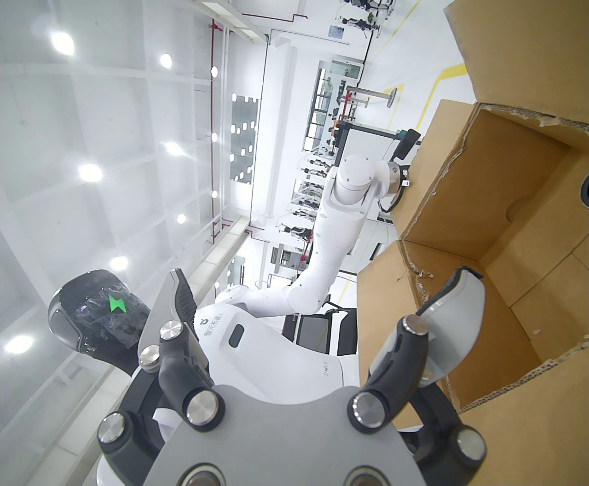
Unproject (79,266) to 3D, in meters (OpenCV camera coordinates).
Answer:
(-3.040, 0.376, 3.113)

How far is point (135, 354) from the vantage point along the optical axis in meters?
0.484

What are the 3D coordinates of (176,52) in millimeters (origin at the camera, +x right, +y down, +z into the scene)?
(-1969, -3226, 3671)

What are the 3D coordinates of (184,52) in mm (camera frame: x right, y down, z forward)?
(-1909, -3334, 3814)

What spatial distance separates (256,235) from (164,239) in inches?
94.08

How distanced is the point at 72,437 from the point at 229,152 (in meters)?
5.842

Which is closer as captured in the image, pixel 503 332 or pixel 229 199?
pixel 503 332

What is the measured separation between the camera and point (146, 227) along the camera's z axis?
398.6 centimetres

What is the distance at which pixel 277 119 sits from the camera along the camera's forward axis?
5.130 metres

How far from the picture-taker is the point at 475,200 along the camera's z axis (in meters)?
0.351

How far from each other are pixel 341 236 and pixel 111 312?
549 millimetres

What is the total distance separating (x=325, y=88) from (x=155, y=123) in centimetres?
342.7

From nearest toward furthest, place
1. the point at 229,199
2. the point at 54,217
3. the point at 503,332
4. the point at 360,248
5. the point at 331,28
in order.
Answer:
the point at 503,332, the point at 360,248, the point at 54,217, the point at 331,28, the point at 229,199

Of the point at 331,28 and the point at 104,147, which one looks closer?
the point at 104,147

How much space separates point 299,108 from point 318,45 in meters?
1.219

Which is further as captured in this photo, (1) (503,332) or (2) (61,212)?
(2) (61,212)

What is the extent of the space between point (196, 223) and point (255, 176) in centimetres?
192.8

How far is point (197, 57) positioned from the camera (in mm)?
4114

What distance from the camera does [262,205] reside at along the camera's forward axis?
6258 mm

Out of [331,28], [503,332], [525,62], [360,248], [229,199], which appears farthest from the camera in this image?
[229,199]

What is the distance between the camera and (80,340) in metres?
0.464

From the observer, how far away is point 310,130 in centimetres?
514.4

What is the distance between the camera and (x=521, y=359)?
259 mm
